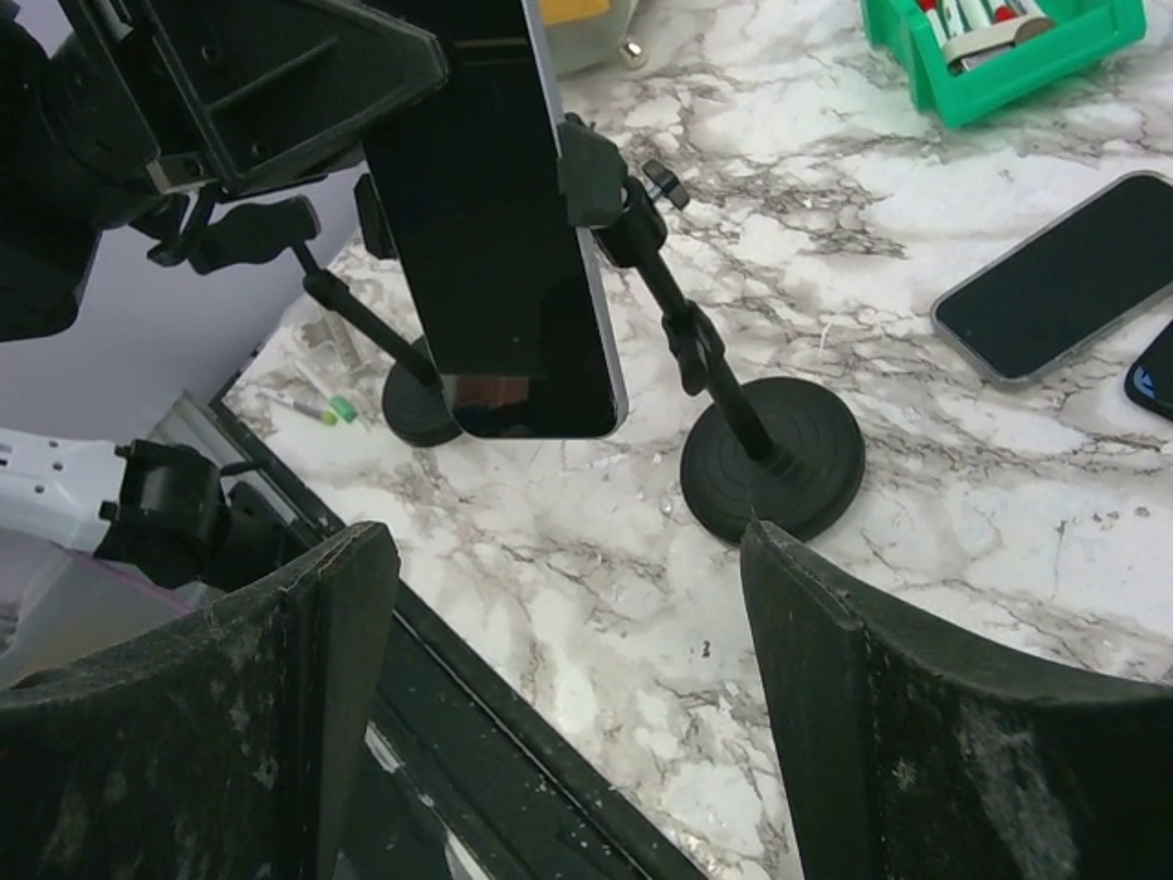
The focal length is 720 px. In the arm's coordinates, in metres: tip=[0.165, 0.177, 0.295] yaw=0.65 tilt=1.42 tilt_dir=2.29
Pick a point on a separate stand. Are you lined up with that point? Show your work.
Separate stand: at (776, 448)
Going straight down, the gripper lands at: (815, 736)
Gap right in the image: about 0.008 m (measured parallel to the ground, though from here the point appears left of the landing spot)
Gap up in the image: about 0.159 m
Image right, in the arm's axes = (cos(yaw), sin(yaw)) = (cos(0.65), sin(0.65)) = (0.796, 0.605)
Image up, in the arm's axes = (-sin(yaw), cos(yaw)) = (-0.605, 0.796)
Move = gap right * image right + gap up * image up = 0.008 * (0.796, 0.605) + 0.159 * (-0.605, 0.796) = (-0.090, 0.131) m
New position = tip + move = (0.165, 0.177) + (-0.090, 0.131) = (0.075, 0.308) m
Length of the move = sqrt((-0.090)^2 + 0.131^2) = 0.159 m
Lined up (within 0.02 m)? 0.159 >= 0.02, so no
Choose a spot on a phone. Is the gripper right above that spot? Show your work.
Phone: at (1096, 264)
Going straight down, the gripper lands at: (815, 736)
Gap right in the image: about 0.200 m
Gap up in the image: about 0.232 m
Image right, in the arm's axes = (cos(yaw), sin(yaw)) = (cos(0.65), sin(0.65)) = (0.796, 0.605)
Image up, in the arm's axes = (-sin(yaw), cos(yaw)) = (-0.605, 0.796)
Move = gap right * image right + gap up * image up = 0.200 * (0.796, 0.605) + 0.232 * (-0.605, 0.796) = (0.019, 0.306) m
New position = tip + move = (0.165, 0.177) + (0.019, 0.306) = (0.184, 0.483) m
Length of the move = sqrt(0.019^2 + 0.306^2) = 0.307 m
Lined up (within 0.02 m)? 0.307 >= 0.02, so no
